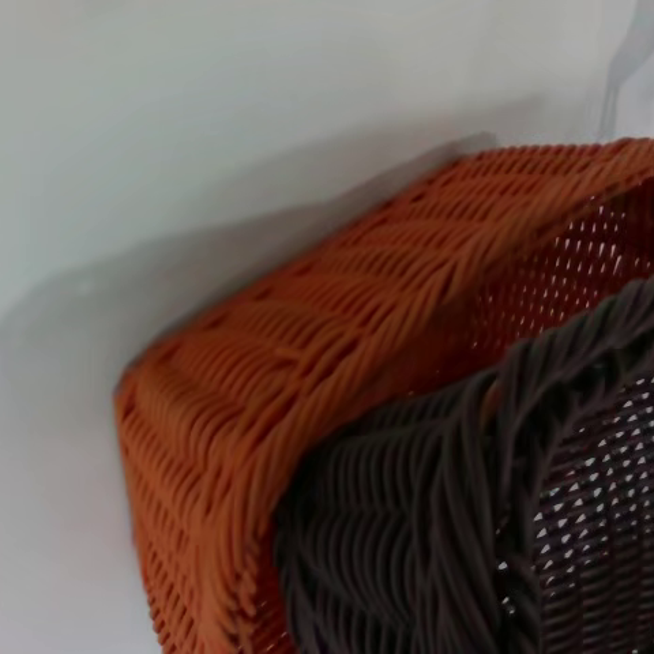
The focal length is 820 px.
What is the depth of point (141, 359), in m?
0.28
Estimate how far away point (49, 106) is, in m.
0.22
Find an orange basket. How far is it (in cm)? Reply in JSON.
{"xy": [514, 239], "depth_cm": 26.5}
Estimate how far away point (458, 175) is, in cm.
34.7
